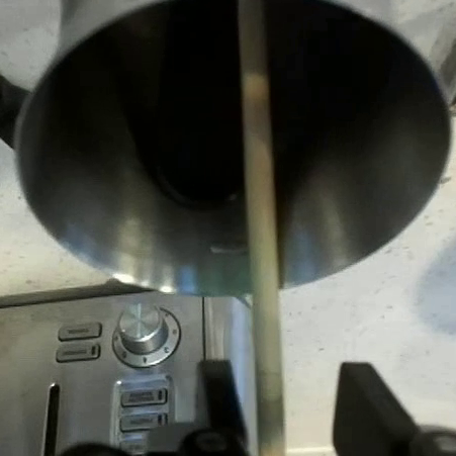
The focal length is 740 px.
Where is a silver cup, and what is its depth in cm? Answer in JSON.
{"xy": [152, 231], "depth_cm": 17.8}
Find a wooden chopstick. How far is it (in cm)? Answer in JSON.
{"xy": [259, 190], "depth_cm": 17.0}
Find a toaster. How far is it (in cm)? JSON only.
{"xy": [10, 362], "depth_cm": 42.1}
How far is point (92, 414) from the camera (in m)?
0.392
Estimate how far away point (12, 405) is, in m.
0.405
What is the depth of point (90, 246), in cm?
16.3
